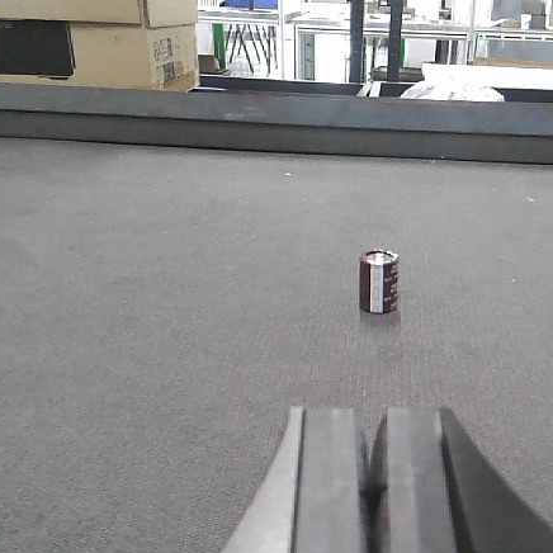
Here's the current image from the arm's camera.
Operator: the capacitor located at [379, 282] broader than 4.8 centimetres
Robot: nope
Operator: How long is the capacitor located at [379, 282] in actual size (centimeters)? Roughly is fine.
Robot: 5
